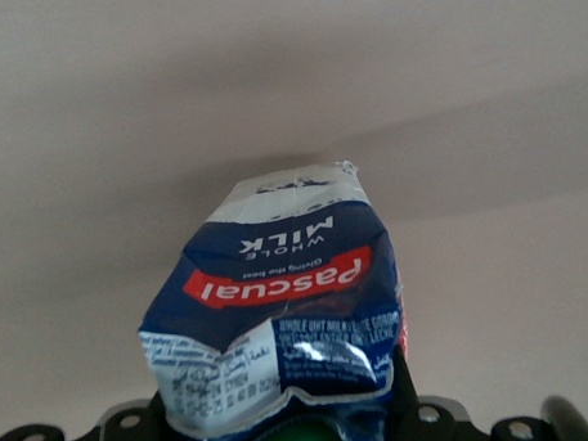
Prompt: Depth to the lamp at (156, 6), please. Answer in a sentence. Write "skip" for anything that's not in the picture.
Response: skip

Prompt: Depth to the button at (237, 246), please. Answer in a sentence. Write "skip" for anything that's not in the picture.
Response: skip

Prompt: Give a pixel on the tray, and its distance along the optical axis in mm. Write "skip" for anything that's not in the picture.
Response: skip

Prompt: Which one's further back, point (582, 7) or point (430, 266)? Answer in a sentence.
Response: In this photo, of point (582, 7) and point (430, 266), the more distant one is point (430, 266).

